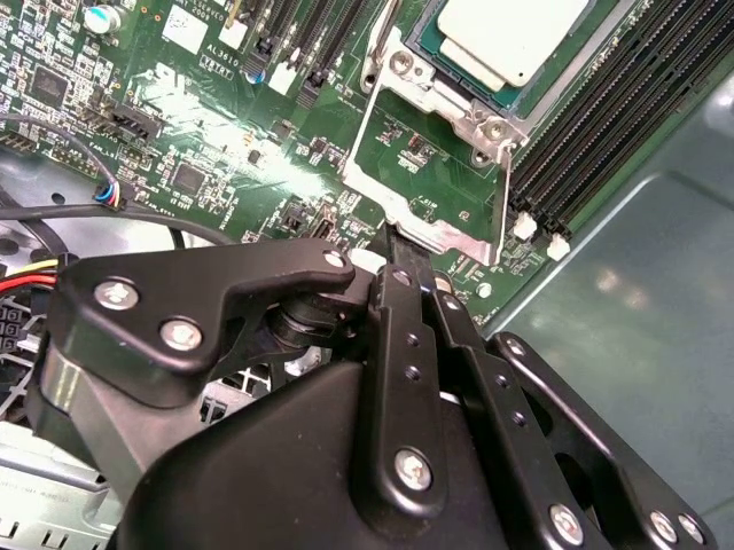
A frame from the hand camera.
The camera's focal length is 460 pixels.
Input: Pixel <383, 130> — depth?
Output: Roughly 18.5 cm.
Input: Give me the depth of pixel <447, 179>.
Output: Looks like 19.7 cm.
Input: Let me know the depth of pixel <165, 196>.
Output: About 19.5 cm.
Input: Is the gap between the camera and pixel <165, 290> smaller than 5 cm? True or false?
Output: False
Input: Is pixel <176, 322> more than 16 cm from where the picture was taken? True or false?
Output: False
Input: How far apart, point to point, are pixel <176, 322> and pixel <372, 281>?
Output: Just about 6.5 cm.
